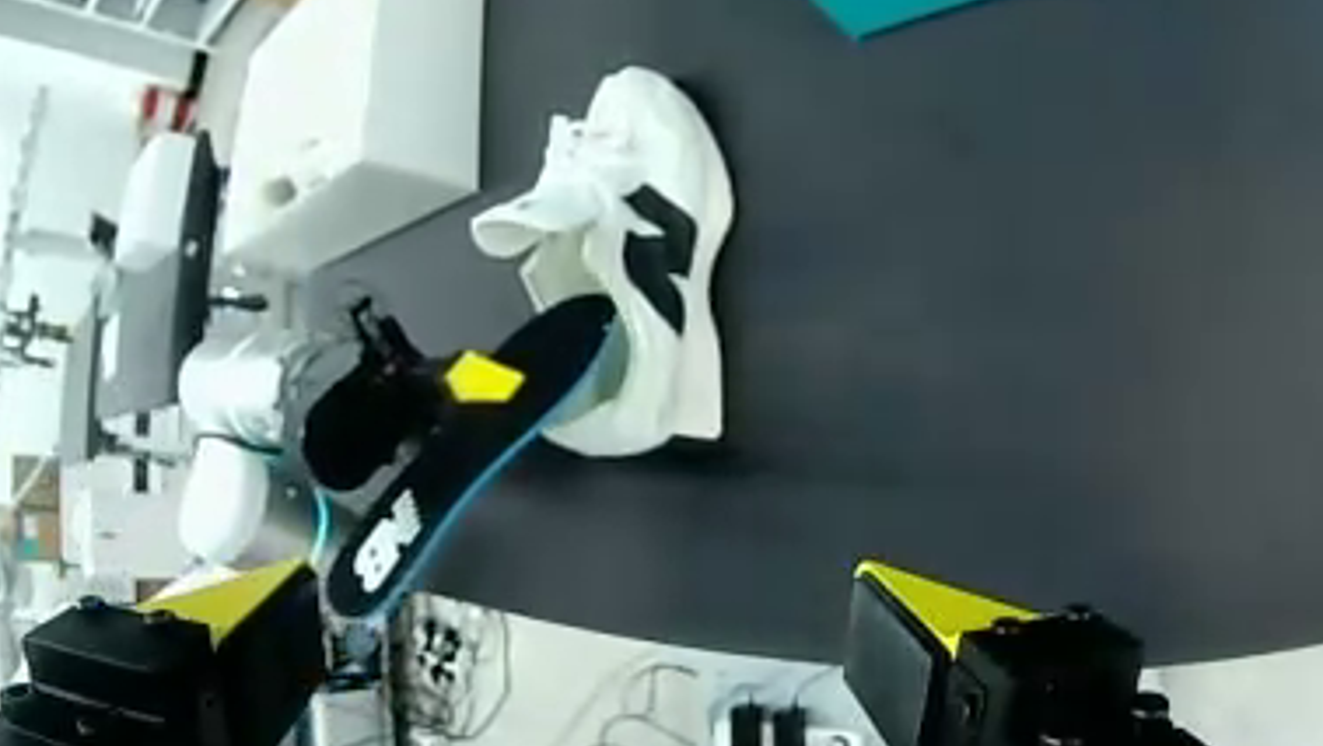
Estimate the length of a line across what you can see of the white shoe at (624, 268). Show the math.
Real size: about 23.7 cm
Edges: (569, 120), (686, 435)
Apparent size = sqrt((686 - 569)^2 + (435 - 120)^2) = 336 px
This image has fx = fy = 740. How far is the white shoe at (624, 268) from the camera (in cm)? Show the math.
Distance from the camera = focal length * real size / apparent size = 740 * 23.7 / 336 = 52.2 cm
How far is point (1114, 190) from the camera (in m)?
0.337
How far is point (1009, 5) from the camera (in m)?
0.387
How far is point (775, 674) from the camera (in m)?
1.099
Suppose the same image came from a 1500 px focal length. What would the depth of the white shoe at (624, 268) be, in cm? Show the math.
Distance from the camera = focal length * real size / apparent size = 1500 * 23.7 / 336 = 105.8 cm
